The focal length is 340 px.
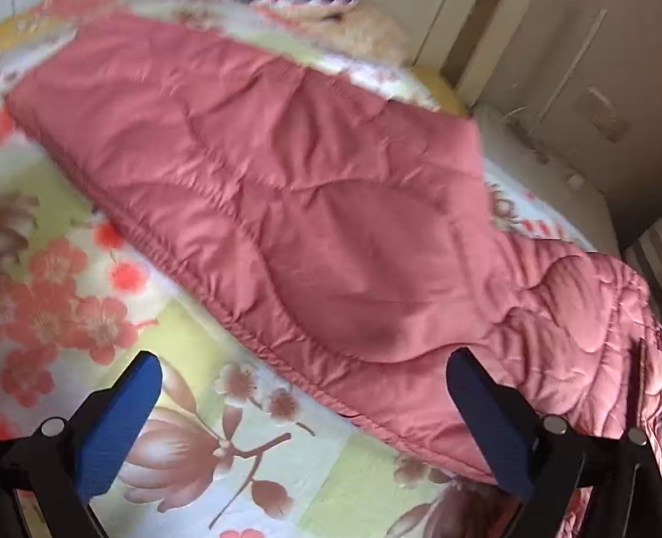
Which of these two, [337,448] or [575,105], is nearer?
[337,448]

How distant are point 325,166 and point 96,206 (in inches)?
4.27

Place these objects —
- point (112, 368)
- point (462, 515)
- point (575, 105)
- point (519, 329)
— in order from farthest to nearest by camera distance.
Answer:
point (575, 105) > point (519, 329) > point (462, 515) > point (112, 368)

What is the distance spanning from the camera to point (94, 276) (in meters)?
0.124

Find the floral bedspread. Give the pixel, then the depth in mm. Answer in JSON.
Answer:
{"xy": [43, 281], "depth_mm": 110}

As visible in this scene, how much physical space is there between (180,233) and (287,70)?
113 mm

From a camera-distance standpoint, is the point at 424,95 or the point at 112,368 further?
the point at 424,95

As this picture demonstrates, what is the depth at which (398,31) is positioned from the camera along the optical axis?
2.424 ft

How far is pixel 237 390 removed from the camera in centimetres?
15.3

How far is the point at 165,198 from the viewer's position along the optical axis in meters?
0.131

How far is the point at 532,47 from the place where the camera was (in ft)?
2.187

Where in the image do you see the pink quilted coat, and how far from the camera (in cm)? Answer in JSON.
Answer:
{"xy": [283, 180], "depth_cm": 14.6}

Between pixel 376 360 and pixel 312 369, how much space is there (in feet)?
0.083

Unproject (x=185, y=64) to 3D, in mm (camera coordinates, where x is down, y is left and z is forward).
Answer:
(-117, 81, 159)

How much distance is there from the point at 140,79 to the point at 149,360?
15.1 centimetres

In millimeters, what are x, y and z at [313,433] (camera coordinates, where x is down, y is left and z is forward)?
(80, 7, 154)

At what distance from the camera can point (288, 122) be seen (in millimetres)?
156

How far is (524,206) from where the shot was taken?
0.313m

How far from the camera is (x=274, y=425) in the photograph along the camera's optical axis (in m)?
0.150
